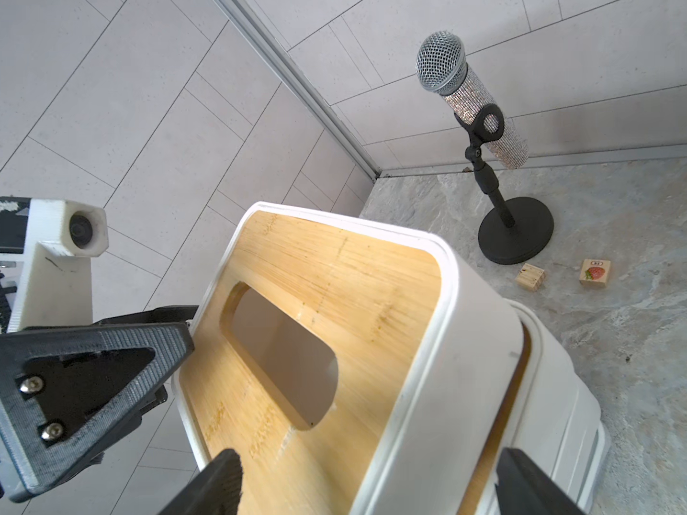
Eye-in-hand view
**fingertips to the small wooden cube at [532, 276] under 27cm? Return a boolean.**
false

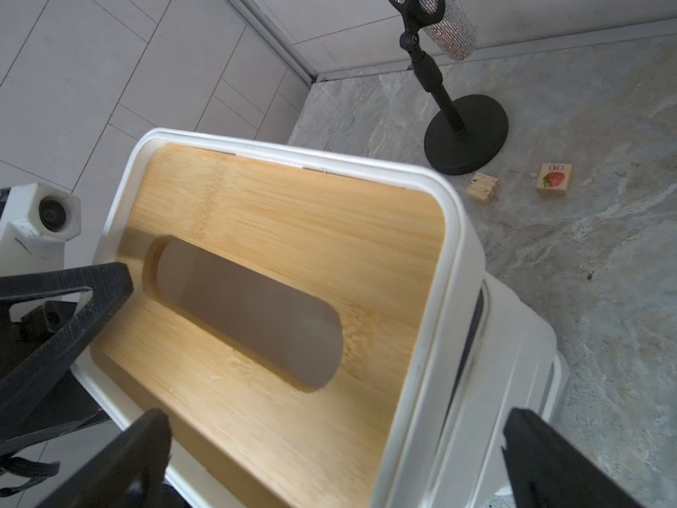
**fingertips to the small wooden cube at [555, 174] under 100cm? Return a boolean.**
true

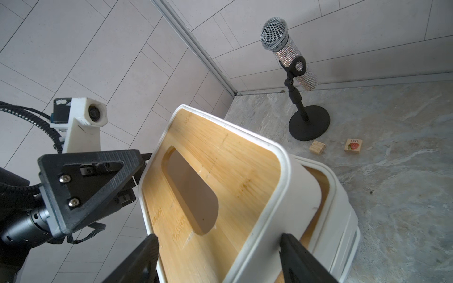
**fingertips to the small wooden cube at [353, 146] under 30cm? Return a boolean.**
false

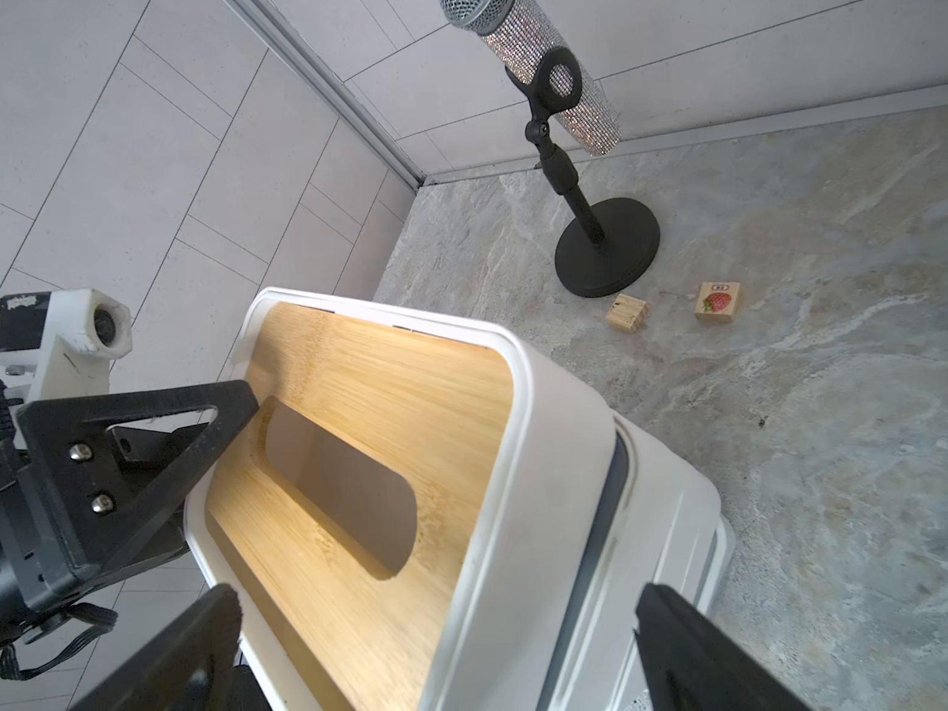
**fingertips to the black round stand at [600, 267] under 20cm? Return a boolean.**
false

